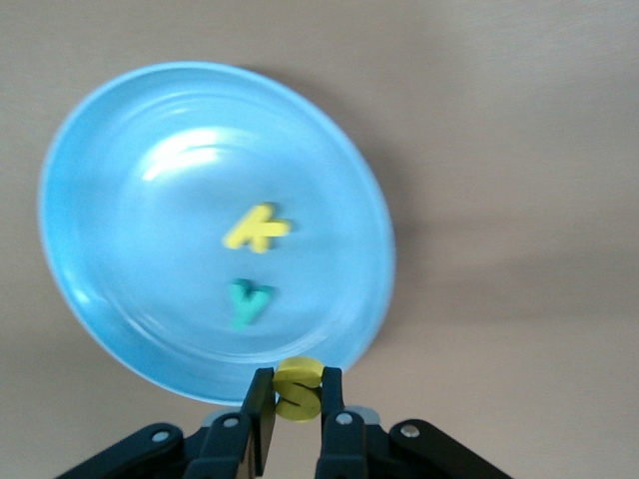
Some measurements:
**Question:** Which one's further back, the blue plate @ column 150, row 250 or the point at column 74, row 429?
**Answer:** the point at column 74, row 429

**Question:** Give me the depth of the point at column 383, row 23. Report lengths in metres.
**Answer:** 0.18 metres

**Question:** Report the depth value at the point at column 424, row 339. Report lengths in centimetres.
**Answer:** 23 centimetres

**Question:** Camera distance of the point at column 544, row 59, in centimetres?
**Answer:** 18 centimetres

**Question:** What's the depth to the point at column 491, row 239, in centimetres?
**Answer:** 21 centimetres

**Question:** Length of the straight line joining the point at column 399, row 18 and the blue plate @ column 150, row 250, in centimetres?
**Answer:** 19 centimetres

